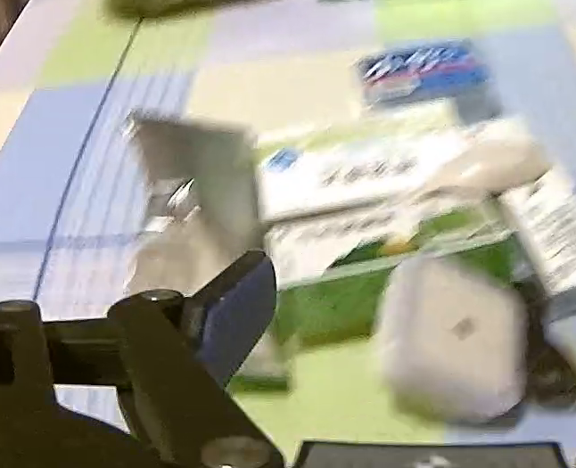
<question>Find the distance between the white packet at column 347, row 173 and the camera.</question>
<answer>Approx. 14.4 in.</answer>
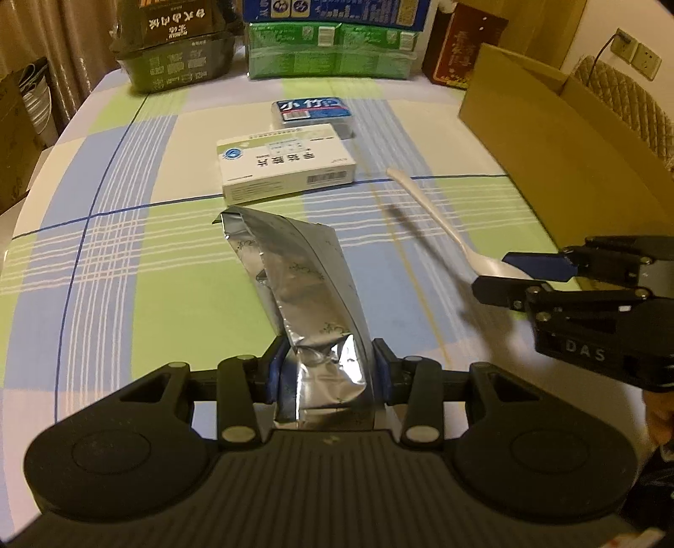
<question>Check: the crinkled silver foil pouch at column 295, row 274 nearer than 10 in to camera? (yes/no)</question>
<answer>Yes.</answer>
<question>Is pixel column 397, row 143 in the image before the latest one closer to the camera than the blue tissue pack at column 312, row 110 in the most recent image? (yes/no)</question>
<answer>No.</answer>
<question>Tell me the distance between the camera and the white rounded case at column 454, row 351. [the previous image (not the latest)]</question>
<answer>Approx. 10.2 in.</answer>
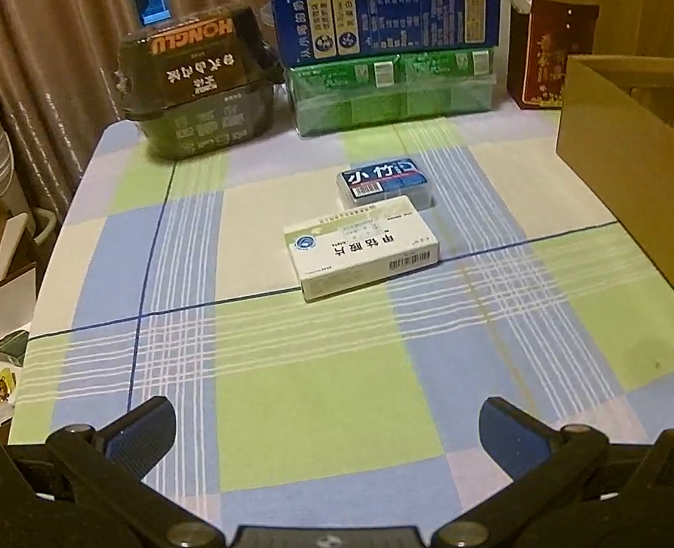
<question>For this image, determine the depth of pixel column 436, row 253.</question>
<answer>Approx. 15.3 in.</answer>
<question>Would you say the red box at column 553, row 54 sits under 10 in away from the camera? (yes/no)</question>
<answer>No.</answer>
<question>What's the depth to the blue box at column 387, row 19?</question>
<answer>Approx. 19.0 in.</answer>
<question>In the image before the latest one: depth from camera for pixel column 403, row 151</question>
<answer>Approx. 13.1 in.</answer>
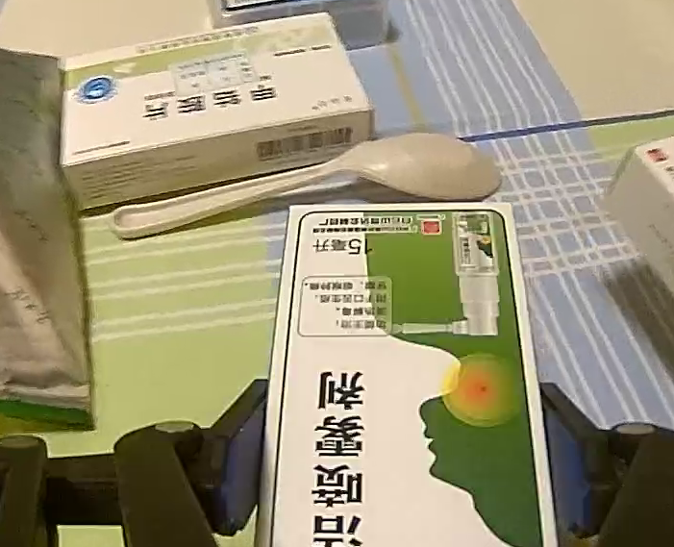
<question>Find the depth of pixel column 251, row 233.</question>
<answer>Approx. 10.3 in.</answer>
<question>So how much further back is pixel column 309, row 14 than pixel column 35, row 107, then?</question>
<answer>Approx. 1.8 in.</answer>
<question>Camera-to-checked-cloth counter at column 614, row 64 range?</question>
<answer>Approx. 12.9 in.</answer>
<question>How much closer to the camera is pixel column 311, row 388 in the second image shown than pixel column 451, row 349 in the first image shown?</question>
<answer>6.3 in.</answer>
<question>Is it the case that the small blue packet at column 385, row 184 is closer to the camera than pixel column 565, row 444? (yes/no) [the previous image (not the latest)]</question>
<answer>No.</answer>
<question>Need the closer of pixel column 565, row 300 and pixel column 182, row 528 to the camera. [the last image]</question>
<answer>Pixel column 182, row 528.</answer>
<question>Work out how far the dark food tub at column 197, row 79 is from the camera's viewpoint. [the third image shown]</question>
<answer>Approx. 19.1 in.</answer>
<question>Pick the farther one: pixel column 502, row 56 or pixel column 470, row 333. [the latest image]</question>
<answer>Pixel column 502, row 56.</answer>
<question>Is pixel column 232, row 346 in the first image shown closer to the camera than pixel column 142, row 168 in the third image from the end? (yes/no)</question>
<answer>Yes.</answer>
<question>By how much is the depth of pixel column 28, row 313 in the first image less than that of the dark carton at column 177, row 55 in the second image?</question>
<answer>9.2 in.</answer>
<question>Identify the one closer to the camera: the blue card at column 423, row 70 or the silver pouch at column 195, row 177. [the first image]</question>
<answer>The silver pouch.</answer>
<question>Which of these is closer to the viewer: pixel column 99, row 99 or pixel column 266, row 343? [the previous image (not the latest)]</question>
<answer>Pixel column 266, row 343.</answer>
